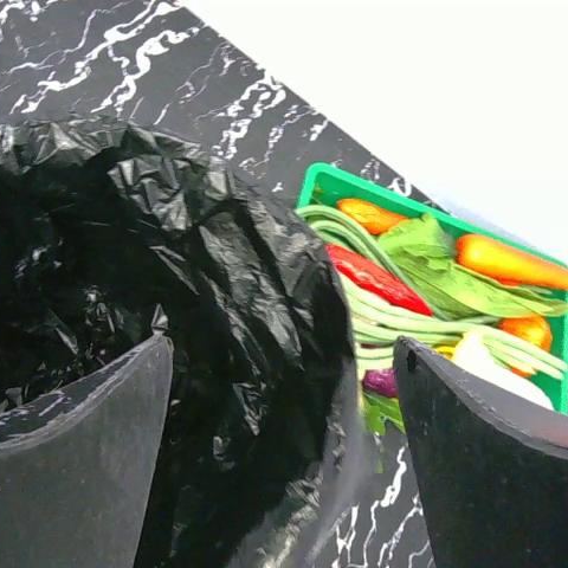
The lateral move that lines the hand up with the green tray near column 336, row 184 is 2.2 inches right.
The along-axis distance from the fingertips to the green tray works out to 13.7 inches.
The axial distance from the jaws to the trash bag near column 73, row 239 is 5.1 inches.
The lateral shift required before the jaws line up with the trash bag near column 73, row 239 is 5.3 inches left.
